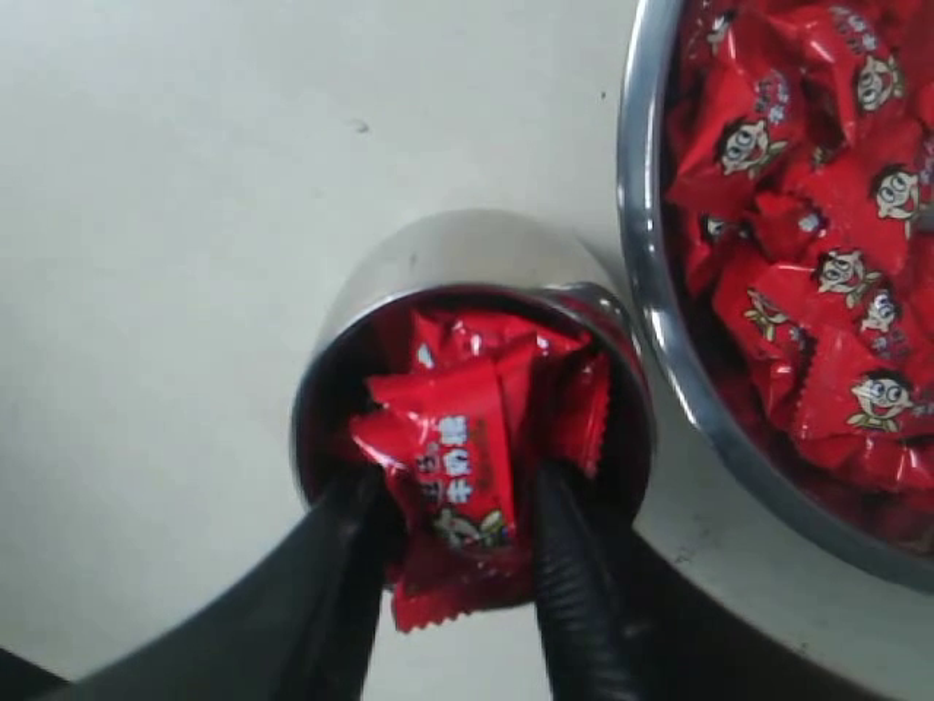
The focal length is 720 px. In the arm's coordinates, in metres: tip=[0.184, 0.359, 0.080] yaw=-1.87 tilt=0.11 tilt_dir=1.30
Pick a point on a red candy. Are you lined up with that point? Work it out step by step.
Red candy: at (456, 475)
Going straight down, the gripper lands at: (461, 510)
Offset right in the image ~ -0.001 m
Offset up in the image ~ 0.007 m
Image right, in the arm's axes = (cos(yaw), sin(yaw)) = (cos(-1.87), sin(-1.87)) = (-0.295, -0.956)
Image up, in the arm's axes = (-sin(yaw), cos(yaw)) = (0.956, -0.295)
Move = offset right * image right + offset up * image up = -0.001 * (-0.295, -0.956) + 0.007 * (0.956, -0.295) = (0.007, -0.001) m
Goal = tip + move = (0.184, 0.359) + (0.007, -0.001) = (0.191, 0.358) m
Distance to move = sqrt(0.007**2 + (-0.001)**2) = 0.007 m
Lined up (within 0.02 m)? 0.007 < 0.02, so yes
